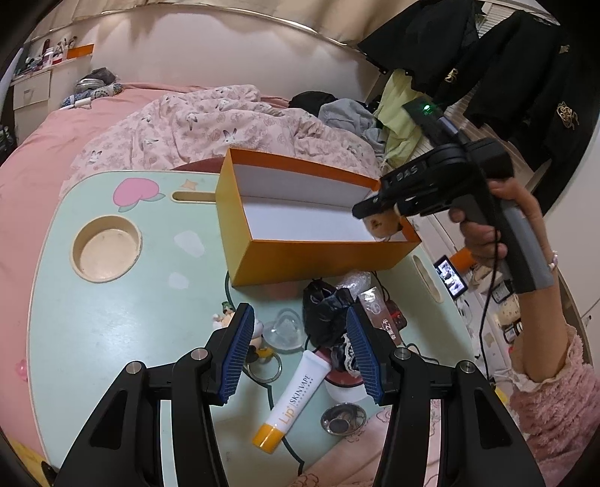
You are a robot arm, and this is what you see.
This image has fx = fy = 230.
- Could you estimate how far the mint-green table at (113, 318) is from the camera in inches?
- 5.3 inches
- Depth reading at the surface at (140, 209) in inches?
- 8.0 inches
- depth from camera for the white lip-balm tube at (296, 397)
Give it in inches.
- 5.9 inches
